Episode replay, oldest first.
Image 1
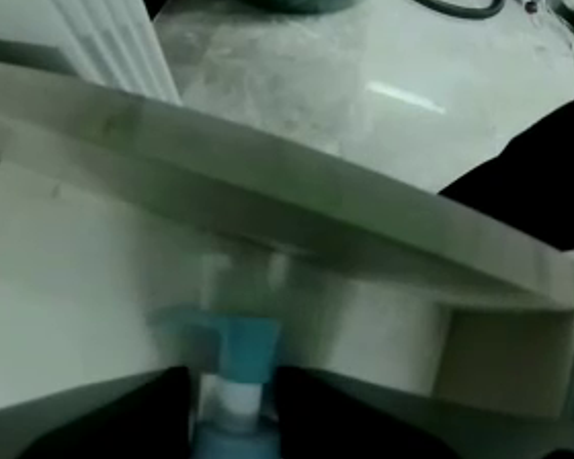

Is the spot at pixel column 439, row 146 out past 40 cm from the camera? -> yes
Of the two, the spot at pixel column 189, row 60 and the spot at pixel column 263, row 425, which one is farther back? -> spot at pixel column 189, row 60
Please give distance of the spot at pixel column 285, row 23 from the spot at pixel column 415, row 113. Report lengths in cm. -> 42.6
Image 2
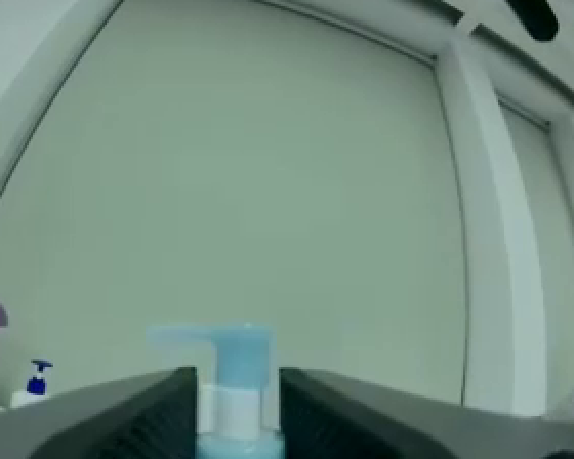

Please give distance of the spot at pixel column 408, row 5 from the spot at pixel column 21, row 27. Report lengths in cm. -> 173.2
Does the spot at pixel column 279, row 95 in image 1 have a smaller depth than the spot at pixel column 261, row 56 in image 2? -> yes
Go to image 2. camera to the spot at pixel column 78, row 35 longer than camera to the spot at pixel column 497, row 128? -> no
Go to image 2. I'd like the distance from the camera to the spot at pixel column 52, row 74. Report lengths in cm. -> 77.1
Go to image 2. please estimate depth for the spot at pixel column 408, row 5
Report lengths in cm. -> 136.9
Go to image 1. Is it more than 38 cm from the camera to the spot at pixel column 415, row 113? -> yes
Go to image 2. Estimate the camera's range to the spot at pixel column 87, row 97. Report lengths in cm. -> 85.2
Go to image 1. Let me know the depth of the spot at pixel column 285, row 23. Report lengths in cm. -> 76.4
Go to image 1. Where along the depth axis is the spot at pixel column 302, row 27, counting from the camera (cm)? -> 76.5
